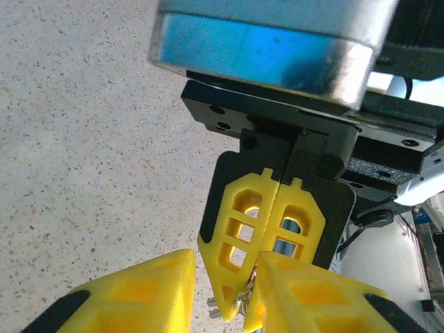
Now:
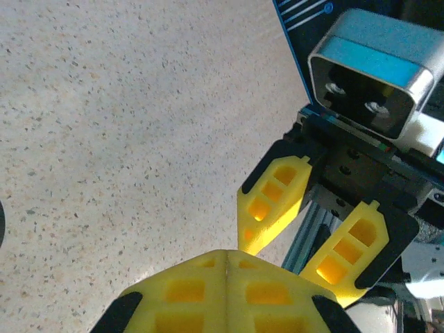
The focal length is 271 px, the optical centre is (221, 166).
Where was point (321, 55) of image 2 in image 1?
moved
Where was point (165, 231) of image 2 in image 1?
[136, 218]
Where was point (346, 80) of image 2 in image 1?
moved
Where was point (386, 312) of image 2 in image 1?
[403, 234]
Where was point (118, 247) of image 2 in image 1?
[88, 245]
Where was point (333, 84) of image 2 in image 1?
moved
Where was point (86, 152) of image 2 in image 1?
[24, 165]
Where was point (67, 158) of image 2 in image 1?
[5, 177]
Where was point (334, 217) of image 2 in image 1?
hidden
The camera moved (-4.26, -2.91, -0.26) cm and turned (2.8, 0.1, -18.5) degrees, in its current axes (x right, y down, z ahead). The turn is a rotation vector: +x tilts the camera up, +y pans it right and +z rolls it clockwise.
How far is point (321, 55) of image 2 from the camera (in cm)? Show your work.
In image 1: it moved, so can't triangulate
Depth: about 9.8 cm
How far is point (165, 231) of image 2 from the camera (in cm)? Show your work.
In image 1: (136, 218)
Lens distortion: small
With the camera's turn undone = (136, 218) rotated by (-2.8, -0.1, 18.5) degrees = (120, 202)
Parallax in x = 120 - 165 = -45 px
Pixels from centre = 120 - 221 = -101 px
Depth = (focal length * move right - pixels from centre * move ahead) / parallax = (271 * (-4.26) - (-101) * (-0.26)) / (-45) = (-1154.46 - 26.26) / (-45) = -1180.72 / (-45) = 26.2 cm
